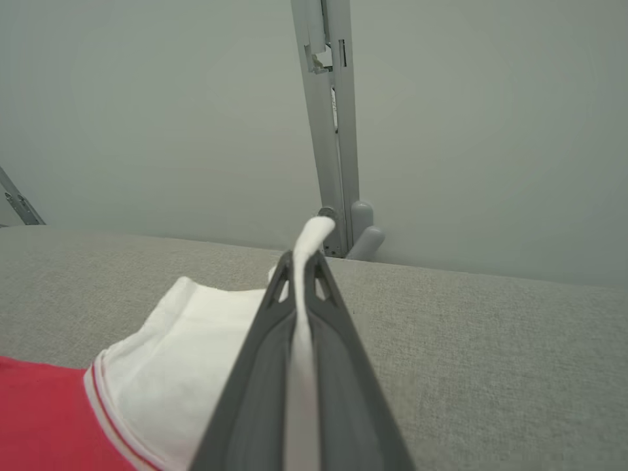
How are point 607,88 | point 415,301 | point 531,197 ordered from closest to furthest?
point 415,301 < point 607,88 < point 531,197

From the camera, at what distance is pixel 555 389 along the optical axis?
201mm

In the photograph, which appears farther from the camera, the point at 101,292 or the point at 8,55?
the point at 8,55

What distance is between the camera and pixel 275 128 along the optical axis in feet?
1.753

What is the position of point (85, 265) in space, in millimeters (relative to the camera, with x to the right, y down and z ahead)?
(-260, 34, 348)

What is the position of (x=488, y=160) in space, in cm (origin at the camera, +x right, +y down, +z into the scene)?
(24.8, -10.7, 48.1)

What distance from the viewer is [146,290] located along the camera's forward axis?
30.3 centimetres

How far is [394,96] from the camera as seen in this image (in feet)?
1.528

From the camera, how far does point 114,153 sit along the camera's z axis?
2.168ft

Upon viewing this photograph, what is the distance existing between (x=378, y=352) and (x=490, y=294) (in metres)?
0.112

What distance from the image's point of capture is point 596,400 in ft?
0.637

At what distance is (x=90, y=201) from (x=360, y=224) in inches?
26.63

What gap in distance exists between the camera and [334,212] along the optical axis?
0.608 meters

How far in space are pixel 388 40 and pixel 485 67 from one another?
12.5 cm

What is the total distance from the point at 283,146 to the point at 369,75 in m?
0.175

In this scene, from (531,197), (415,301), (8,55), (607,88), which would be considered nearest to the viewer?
(415,301)

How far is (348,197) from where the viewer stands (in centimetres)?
58.9

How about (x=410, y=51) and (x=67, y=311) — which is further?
(x=410, y=51)

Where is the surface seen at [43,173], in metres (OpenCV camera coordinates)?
(-0.692, -0.159, 0.766)

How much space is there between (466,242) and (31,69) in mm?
895

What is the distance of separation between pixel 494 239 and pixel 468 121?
0.207 metres

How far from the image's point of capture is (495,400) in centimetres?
19.8

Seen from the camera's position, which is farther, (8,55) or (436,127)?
(8,55)
